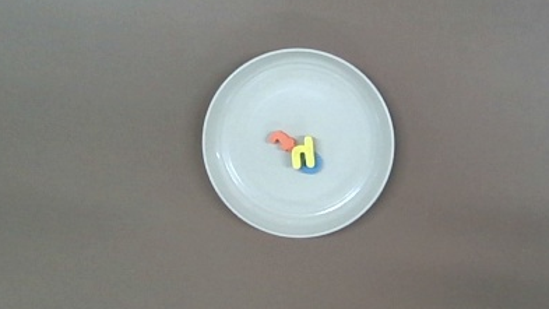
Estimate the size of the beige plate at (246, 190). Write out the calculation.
Actual span ≈ 19.9 cm
Edge pixels: (203, 143), (394, 143)
Apparent span = 394 - 203 = 191 px
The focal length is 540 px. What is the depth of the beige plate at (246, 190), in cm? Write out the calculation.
Depth = focal length * actual span / apparent span = 540 * 19.9 / 191 = 56.3 cm
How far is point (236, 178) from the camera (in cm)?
58.1
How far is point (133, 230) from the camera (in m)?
0.60
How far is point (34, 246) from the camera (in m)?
0.60
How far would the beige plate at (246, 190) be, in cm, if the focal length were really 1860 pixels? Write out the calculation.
Depth = focal length * actual span / apparent span = 1860 * 19.9 / 191 = 193.8 cm
